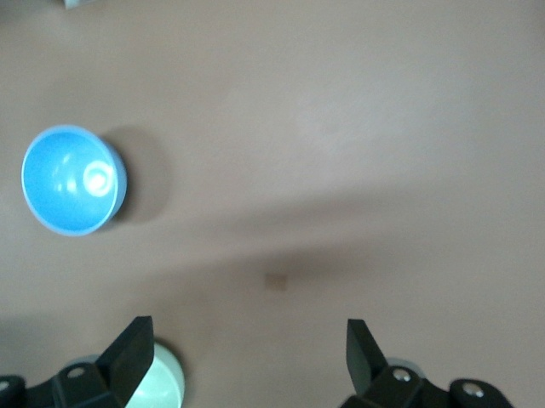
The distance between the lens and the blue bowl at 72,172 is 43.8 centimeters.
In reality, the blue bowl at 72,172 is 12.9 centimeters wide.
